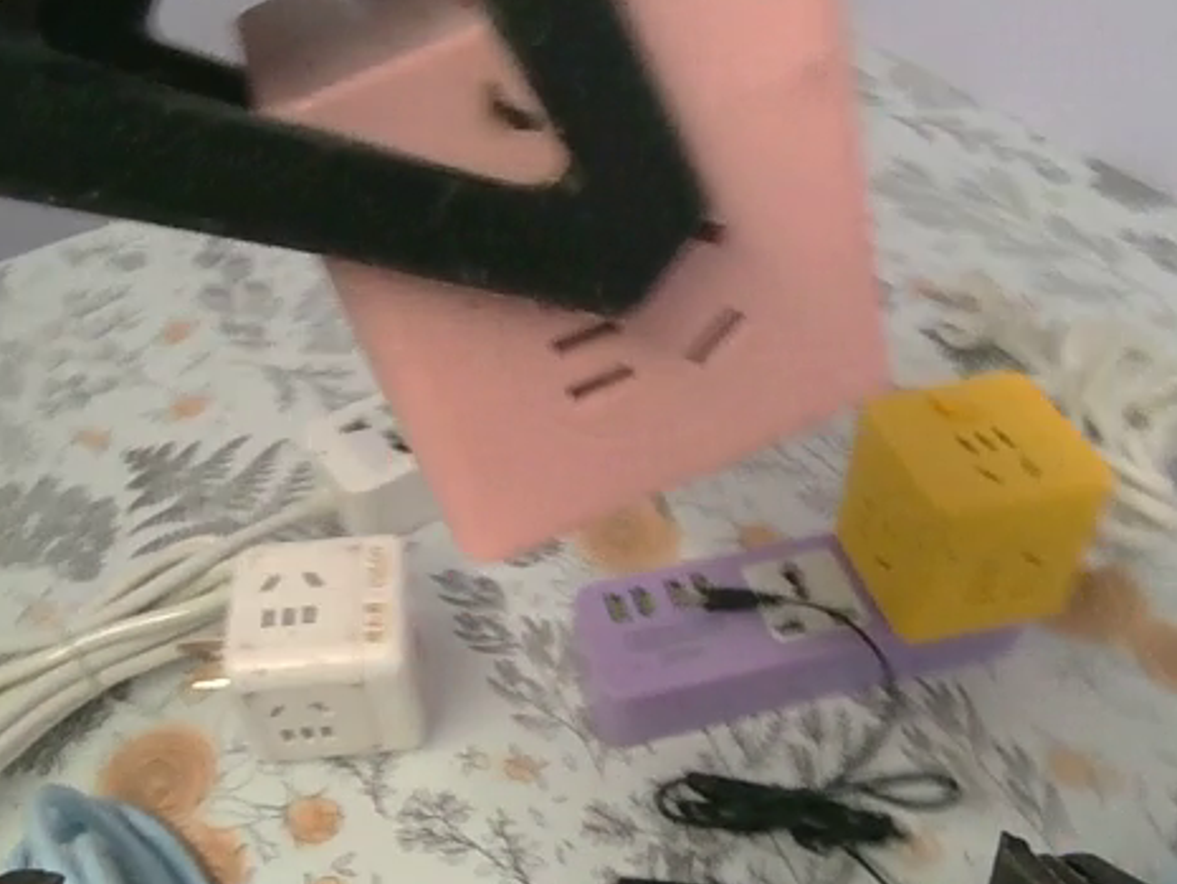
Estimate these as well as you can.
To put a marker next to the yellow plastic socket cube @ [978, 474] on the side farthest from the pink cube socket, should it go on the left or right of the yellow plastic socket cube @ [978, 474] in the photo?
Right.

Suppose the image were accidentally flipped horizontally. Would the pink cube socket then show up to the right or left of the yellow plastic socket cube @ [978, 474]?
Right.

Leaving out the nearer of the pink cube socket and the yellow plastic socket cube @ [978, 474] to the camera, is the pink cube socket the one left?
No.

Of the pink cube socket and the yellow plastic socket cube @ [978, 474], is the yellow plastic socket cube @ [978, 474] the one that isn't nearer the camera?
Yes.

